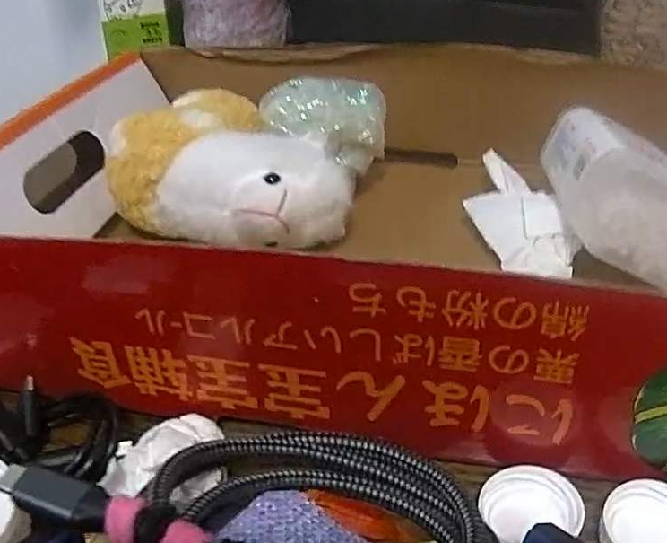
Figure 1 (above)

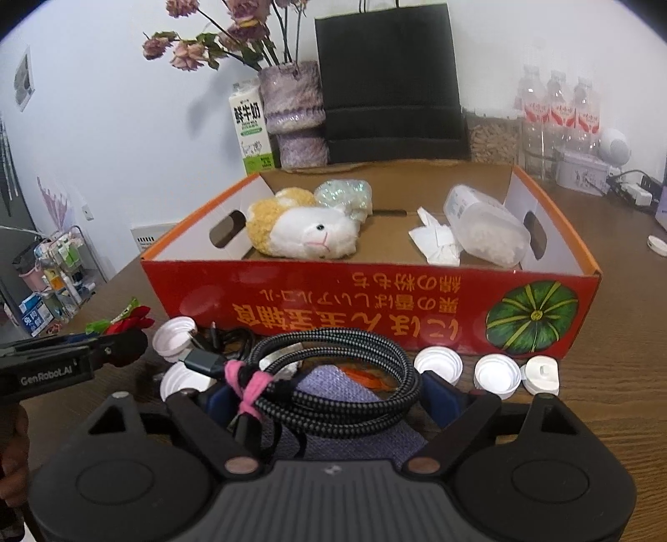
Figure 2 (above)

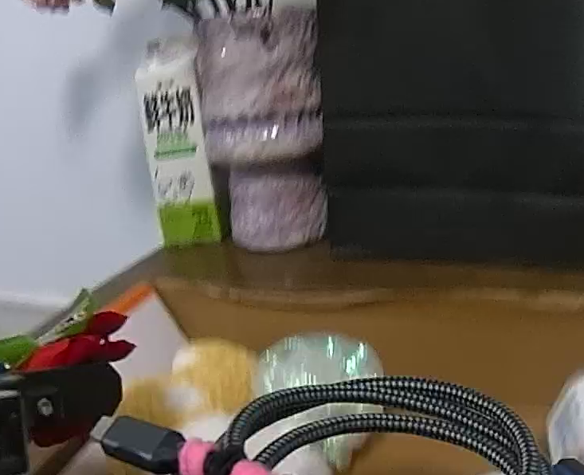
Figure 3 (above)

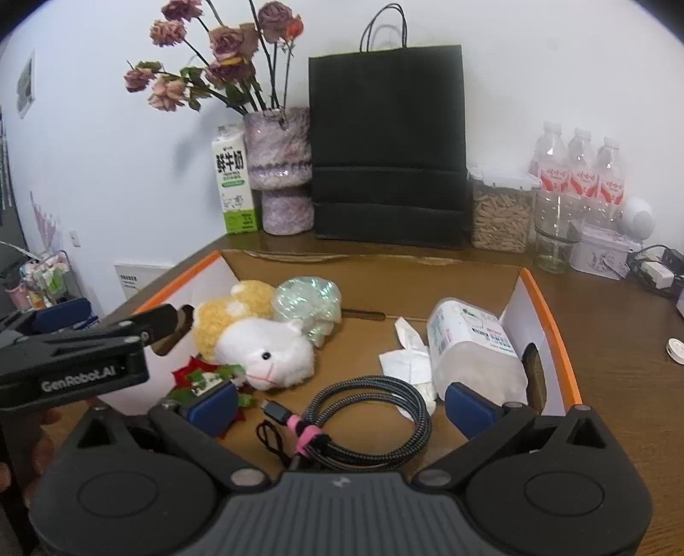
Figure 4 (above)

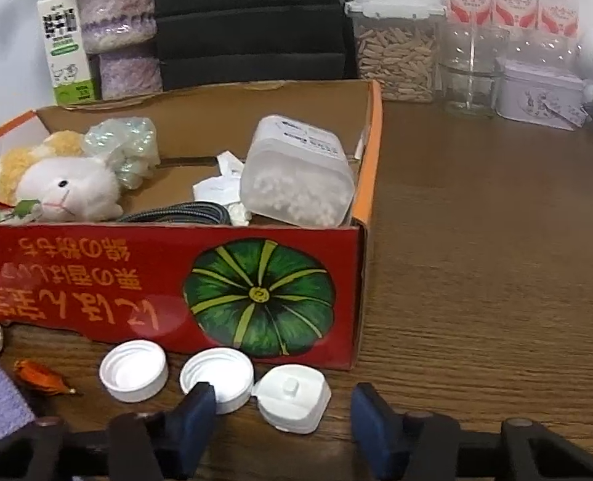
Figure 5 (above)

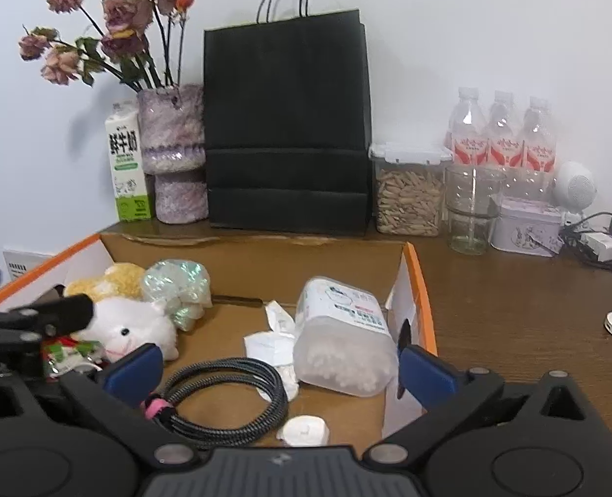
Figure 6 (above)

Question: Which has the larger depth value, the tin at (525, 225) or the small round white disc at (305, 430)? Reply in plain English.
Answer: Looks like the tin.

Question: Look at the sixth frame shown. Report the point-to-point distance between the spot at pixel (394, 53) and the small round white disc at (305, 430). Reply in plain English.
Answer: That's roughly 556 mm.

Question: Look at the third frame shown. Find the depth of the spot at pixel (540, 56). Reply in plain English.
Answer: It's roughly 424 mm from the lens.

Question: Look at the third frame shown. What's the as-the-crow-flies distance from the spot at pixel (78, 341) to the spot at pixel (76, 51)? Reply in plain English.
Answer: Just about 728 mm.

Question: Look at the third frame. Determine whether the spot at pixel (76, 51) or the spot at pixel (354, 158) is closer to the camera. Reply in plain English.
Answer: The spot at pixel (354, 158), by the look of it.

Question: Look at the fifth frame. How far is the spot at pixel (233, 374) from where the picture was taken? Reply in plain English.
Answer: Approximately 177 mm.

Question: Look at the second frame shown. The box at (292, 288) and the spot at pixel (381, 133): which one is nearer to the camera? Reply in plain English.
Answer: The box at (292, 288) is in front.

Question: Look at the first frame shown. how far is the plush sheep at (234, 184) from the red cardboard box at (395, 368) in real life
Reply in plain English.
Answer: About 126 mm apart.

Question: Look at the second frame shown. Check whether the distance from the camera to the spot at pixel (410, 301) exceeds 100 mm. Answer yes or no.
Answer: Yes.

